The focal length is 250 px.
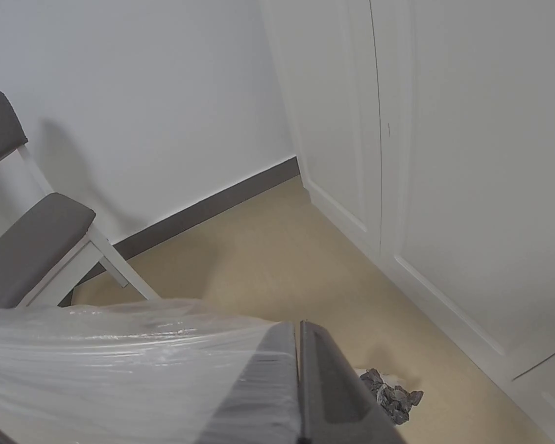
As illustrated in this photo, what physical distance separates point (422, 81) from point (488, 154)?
0.380 feet

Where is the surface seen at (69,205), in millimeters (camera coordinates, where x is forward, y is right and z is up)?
(457, -448, 25)

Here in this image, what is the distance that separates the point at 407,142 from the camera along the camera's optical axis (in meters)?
0.33

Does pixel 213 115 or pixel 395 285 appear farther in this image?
pixel 213 115

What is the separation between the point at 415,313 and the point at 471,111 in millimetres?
509

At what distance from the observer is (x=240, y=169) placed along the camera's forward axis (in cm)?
98.0

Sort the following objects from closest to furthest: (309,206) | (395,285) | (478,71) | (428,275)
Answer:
(478,71) < (428,275) < (395,285) < (309,206)

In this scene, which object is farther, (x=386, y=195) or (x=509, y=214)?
(x=386, y=195)

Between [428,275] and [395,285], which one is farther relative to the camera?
[395,285]

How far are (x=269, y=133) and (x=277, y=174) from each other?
0.611 feet

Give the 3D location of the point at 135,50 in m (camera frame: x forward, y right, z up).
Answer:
(0.602, -0.438, 0.499)

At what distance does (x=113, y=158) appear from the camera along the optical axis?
753 mm

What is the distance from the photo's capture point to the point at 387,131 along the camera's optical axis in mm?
354

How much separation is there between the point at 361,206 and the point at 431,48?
393 millimetres

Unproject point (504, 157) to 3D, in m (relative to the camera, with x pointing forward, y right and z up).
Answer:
(0.197, 0.236, 0.062)

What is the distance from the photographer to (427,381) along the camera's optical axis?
1.454 feet

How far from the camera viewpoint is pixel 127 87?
0.66 metres

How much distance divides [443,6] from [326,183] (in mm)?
534

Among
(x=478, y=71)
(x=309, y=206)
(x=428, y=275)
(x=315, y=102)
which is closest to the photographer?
(x=478, y=71)

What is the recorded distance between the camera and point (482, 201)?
0.25 metres

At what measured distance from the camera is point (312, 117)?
557mm

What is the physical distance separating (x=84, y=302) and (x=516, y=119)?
4.215 ft

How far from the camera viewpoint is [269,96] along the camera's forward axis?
85.6 centimetres
